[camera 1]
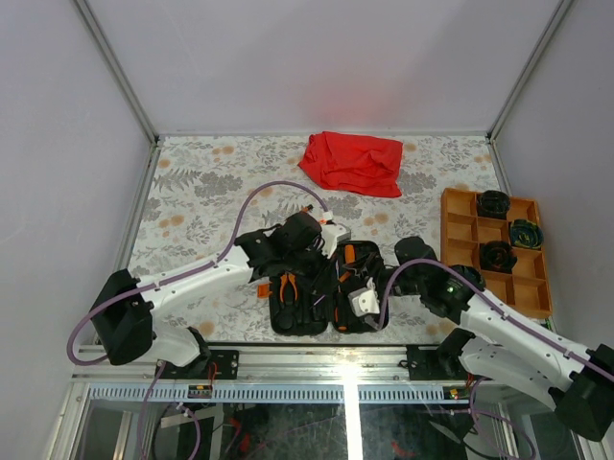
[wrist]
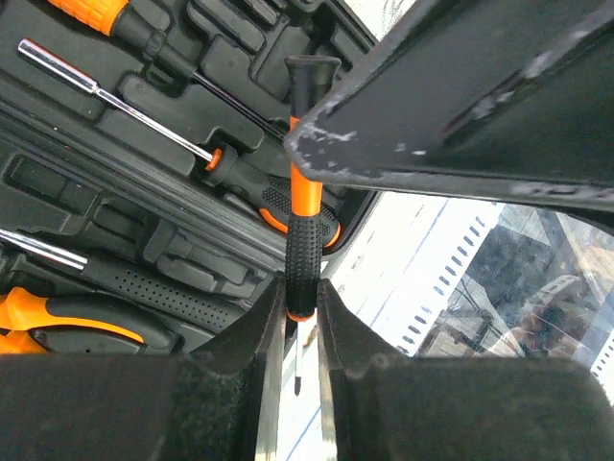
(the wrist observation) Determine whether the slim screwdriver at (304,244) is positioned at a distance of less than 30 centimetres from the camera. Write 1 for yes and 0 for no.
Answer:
1
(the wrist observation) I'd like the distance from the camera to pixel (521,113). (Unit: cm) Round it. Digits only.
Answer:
7
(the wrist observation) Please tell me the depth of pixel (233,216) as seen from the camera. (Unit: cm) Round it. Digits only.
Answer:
22
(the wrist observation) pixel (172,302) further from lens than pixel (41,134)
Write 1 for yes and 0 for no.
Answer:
1
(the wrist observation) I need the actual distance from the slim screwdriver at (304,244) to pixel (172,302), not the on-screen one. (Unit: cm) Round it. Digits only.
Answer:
14
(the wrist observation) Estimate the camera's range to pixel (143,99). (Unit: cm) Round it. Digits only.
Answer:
20
